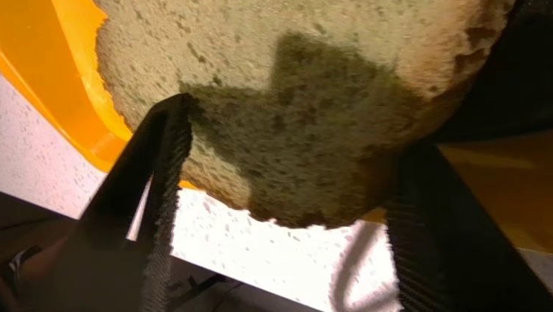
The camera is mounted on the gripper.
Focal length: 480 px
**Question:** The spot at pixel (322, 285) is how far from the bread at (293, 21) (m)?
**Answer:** 0.106 meters

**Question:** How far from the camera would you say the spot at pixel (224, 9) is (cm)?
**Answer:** 10.2 centimeters

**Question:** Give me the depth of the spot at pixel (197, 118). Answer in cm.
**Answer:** 11.6 centimeters

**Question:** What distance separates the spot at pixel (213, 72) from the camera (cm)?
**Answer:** 10.9 centimeters

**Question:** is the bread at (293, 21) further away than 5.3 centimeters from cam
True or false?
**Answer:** true

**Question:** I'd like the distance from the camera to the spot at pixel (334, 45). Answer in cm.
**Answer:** 9.4 centimeters

